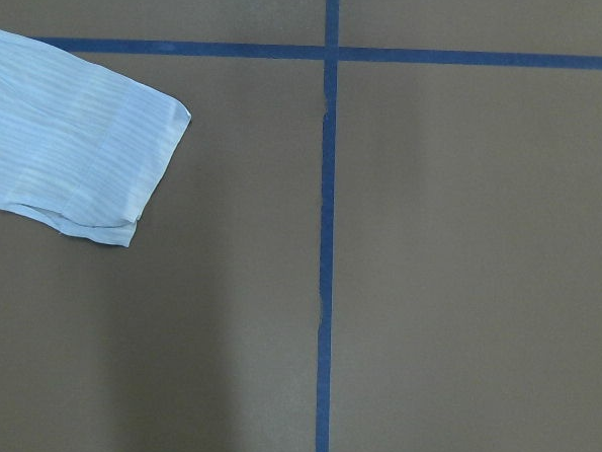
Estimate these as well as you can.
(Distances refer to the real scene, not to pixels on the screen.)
Question: how far the point at (460, 151) from the point at (127, 355)
Tell me briefly.
Answer: roughly 11.6 in

Question: the depth at the point at (89, 11)? Answer in a sentence.
Answer: It's 13.5 in away.

Question: At what distance from the camera does the point at (322, 194) appear? Tell me briefly.
Answer: Approximately 13.9 in.

Question: How far back from the lens is the point at (346, 213)? Answer in a sentence.
Answer: It's 14.0 in away.

